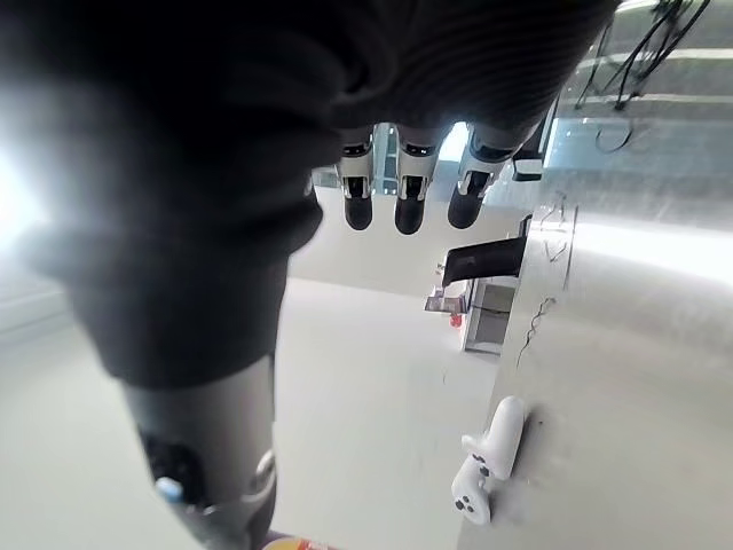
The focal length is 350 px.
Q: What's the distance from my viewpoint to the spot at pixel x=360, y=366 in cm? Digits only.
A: 149.5
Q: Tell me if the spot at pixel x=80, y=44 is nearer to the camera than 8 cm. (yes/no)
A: Yes.
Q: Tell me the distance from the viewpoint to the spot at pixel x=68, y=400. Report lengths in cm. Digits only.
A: 117.4
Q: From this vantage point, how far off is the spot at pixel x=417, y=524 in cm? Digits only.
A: 85.7
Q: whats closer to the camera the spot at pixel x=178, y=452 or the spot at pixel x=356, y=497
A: spot at pixel x=178, y=452
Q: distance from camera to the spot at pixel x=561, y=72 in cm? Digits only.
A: 7.0
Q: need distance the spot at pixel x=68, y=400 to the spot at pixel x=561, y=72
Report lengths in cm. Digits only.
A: 157.0
